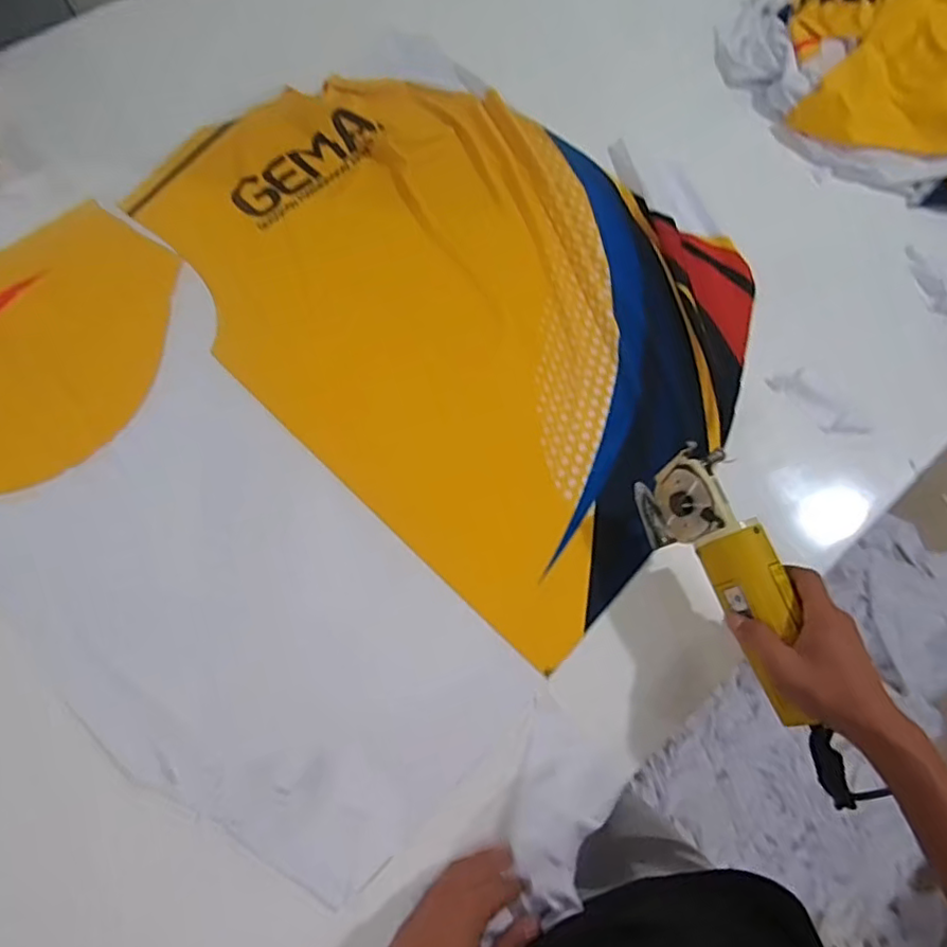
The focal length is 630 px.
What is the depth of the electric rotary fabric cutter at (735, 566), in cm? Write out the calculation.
Edge pixels: (672, 457), (813, 724)
True size across the line of sight ≈ 26.6 cm
Size in the image = √((813 - 672)² + (724 - 457)²) = 302 px
Depth = focal length · true size / size in the image = 630 · 26.6 / 302 = 55.5 cm
